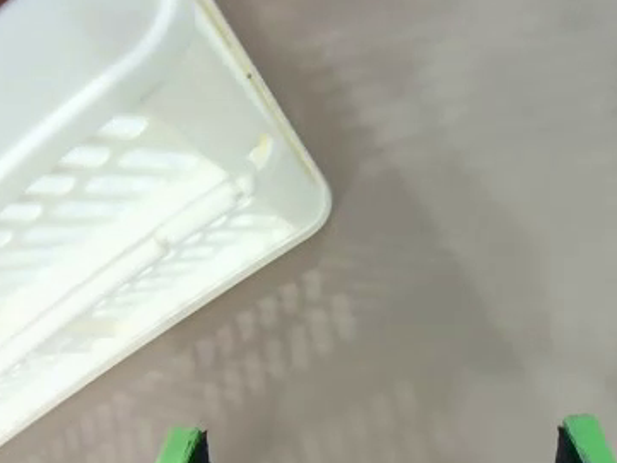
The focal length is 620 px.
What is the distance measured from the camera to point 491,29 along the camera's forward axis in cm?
26.3

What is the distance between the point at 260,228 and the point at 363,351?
0.07m

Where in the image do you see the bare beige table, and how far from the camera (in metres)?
(609,103), 0.245 metres

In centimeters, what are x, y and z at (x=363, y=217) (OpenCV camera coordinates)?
(2.3, -0.6, 26.1)

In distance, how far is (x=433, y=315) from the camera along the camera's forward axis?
247mm

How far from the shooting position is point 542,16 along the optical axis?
259mm

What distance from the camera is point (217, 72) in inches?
5.39

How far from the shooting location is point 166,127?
135mm

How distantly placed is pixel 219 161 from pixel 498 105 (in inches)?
5.77

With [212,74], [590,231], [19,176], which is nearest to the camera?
[19,176]

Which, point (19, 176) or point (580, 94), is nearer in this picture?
point (19, 176)

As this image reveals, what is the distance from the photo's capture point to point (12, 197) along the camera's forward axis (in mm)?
114

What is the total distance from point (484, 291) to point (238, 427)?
0.393ft

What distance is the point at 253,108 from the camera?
162 millimetres

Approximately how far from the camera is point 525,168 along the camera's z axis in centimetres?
24.9

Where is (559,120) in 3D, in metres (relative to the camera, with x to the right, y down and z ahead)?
(0.107, -0.049, 0.249)

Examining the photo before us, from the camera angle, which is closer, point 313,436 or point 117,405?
point 313,436

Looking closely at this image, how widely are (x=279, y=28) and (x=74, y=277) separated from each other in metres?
0.17
